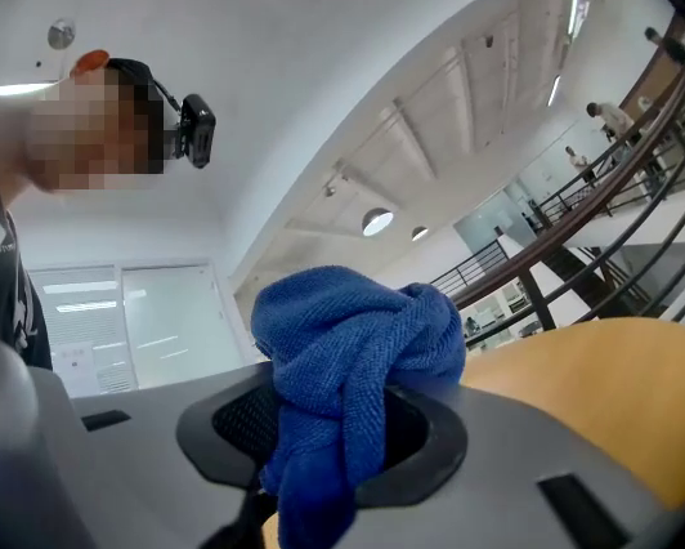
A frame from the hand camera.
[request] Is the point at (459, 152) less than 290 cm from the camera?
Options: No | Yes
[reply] No
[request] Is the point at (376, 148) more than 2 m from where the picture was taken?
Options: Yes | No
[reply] Yes
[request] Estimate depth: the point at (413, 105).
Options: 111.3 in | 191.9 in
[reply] 111.3 in
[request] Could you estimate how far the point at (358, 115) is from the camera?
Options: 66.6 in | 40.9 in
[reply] 40.9 in
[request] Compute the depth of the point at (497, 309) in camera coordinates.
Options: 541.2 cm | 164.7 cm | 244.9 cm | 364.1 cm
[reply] 541.2 cm
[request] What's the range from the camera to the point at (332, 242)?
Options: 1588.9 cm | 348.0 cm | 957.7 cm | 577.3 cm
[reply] 577.3 cm
